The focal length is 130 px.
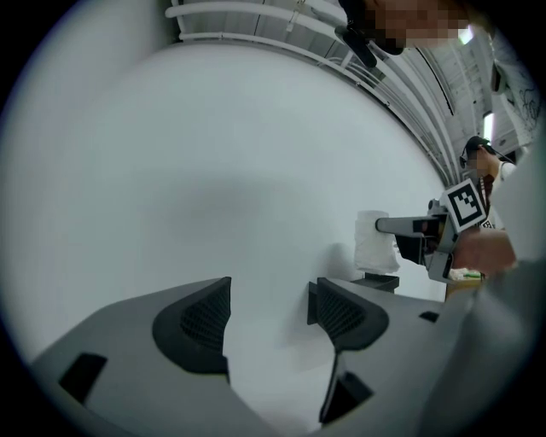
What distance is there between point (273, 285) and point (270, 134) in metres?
0.34

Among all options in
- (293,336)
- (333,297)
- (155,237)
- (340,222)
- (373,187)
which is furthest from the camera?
(373,187)

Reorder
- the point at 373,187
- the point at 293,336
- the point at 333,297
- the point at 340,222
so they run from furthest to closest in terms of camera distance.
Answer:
the point at 373,187, the point at 340,222, the point at 293,336, the point at 333,297

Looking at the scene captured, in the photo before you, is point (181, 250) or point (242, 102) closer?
point (181, 250)

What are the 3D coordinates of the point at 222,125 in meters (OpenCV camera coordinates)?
(-0.124, -0.218, 0.255)

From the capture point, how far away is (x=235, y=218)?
0.22 m

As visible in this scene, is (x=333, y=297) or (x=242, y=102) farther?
(x=242, y=102)

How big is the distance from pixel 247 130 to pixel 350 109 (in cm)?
60.7

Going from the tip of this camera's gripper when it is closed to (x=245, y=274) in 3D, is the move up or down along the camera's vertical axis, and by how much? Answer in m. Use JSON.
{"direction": "down", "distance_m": 0.043}

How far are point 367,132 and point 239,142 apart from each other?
2.001ft

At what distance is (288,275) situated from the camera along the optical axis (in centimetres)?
22.7

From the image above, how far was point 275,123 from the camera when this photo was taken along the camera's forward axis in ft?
0.99

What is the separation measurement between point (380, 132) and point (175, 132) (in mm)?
958

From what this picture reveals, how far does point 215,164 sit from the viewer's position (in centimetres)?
23.1

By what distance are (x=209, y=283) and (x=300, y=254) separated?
0.20 m

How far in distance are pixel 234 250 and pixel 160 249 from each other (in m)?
0.13

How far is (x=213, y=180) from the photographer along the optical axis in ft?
0.73

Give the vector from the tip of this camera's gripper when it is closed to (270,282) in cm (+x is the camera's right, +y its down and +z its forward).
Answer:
(-1.6, 6.1, 10.5)

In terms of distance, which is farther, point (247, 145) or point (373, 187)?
point (373, 187)

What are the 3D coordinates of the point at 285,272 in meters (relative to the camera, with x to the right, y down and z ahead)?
(0.020, 0.101, 0.226)

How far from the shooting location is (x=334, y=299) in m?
0.07

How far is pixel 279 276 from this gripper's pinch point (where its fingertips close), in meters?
0.12

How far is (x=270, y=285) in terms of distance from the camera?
0.21 metres

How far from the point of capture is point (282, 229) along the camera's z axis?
0.24 m

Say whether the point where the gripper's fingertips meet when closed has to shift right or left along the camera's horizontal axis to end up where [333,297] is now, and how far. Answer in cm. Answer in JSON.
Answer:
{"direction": "right", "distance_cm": 2.8}

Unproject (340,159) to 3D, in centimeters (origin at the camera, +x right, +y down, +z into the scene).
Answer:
(19.9, -17.7, 34.4)

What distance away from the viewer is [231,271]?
0.658 feet
